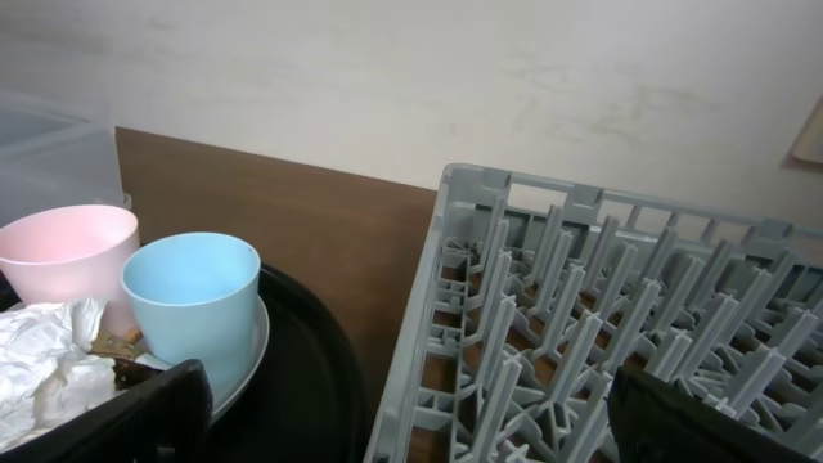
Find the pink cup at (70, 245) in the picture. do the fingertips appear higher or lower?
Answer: In the picture, the fingertips appear lower than the pink cup at (70, 245).
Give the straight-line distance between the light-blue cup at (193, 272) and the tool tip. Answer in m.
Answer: approx 0.252 metres
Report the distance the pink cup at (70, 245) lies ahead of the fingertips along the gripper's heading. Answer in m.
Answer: About 0.189 metres.
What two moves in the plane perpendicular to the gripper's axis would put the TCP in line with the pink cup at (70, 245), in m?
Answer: It's 0.241 metres left and 0.060 metres down in the gripper's frame.
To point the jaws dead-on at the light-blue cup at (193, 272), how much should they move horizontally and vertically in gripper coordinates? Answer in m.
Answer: Go 0.154 metres left and 0.079 metres down.
